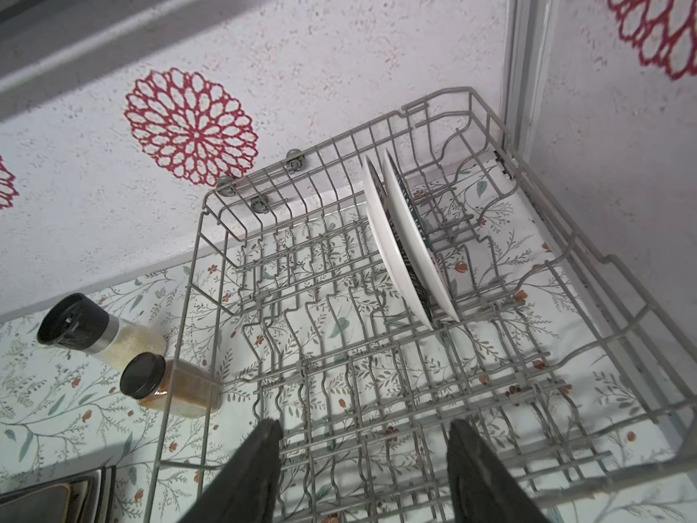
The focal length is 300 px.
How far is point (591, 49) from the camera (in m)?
0.308
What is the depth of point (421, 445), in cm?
29.7
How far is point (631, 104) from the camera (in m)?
0.279
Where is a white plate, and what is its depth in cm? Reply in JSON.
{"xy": [408, 224], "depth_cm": 23.3}
